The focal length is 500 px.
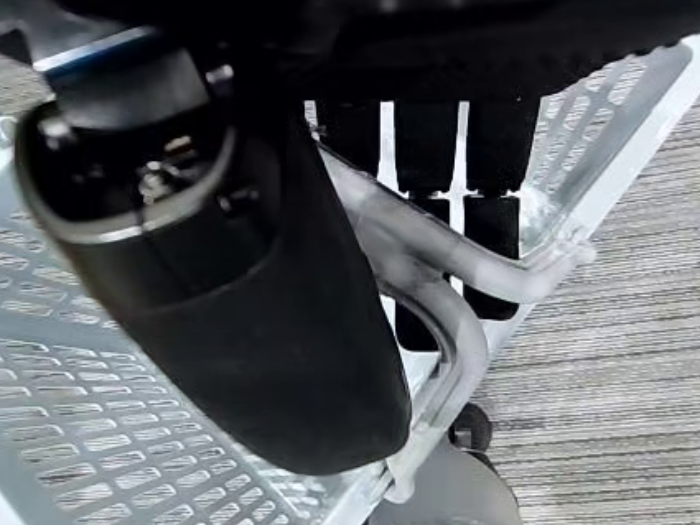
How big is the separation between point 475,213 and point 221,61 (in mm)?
84

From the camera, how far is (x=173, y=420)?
12.68 inches

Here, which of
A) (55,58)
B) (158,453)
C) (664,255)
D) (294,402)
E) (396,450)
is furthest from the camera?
(664,255)

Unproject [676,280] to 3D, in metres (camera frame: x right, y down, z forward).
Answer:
(0.338, 0.019, 0.492)

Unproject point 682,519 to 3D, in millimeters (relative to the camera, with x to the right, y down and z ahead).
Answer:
(336, 259, 480)

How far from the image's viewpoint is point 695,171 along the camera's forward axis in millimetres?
493

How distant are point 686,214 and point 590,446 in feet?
0.859

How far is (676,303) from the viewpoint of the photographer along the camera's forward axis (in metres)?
0.491

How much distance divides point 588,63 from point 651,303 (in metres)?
0.524

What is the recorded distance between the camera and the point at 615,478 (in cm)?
49.7

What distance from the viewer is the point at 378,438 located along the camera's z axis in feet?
0.300

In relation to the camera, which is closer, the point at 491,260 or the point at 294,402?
the point at 294,402

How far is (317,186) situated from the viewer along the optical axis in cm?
6.3

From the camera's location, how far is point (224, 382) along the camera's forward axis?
69mm

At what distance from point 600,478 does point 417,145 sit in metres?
0.521

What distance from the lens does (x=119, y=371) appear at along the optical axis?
13.19 inches

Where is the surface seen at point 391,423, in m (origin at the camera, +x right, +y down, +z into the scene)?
(0.008, 0.030, 0.091)

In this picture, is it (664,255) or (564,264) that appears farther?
(664,255)

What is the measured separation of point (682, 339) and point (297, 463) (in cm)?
53.3

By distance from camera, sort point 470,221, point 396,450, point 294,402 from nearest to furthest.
point 294,402 → point 396,450 → point 470,221

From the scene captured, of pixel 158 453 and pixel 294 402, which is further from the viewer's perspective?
pixel 158 453

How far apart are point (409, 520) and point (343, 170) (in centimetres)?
17.7

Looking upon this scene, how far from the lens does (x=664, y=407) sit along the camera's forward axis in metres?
0.488
